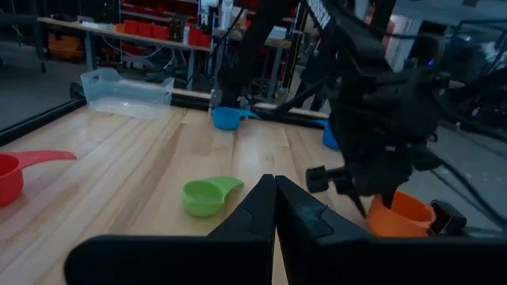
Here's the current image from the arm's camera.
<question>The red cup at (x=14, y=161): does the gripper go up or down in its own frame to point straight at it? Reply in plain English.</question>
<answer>To aim directly at the red cup at (x=14, y=161), the end effector must shift, in its own frame, down.</answer>
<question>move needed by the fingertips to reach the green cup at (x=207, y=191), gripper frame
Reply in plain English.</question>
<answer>Looks like 0.083m to the left, 0.141m down and 0.241m forward.</answer>
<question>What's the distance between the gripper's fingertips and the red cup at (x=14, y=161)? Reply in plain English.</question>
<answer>Something like 0.398m.</answer>
